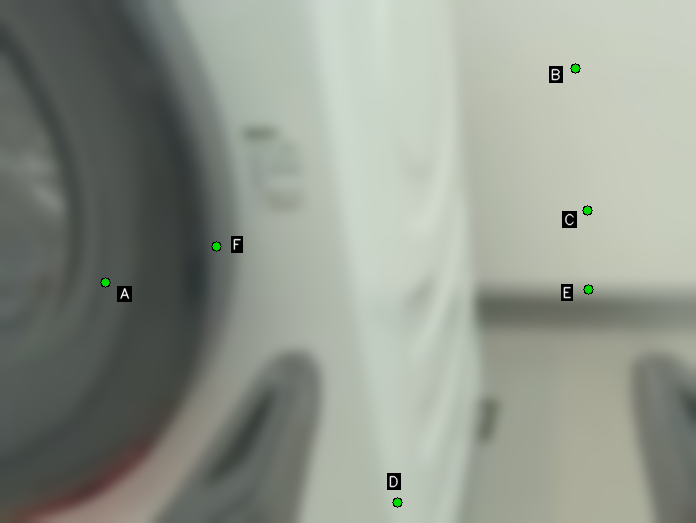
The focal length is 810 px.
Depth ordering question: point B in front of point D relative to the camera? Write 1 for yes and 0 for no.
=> 0
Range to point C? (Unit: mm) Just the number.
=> 998
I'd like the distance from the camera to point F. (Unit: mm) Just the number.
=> 424
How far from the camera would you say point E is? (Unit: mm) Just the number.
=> 1032
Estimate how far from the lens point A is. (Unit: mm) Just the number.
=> 457
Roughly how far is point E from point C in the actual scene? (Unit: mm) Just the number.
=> 107
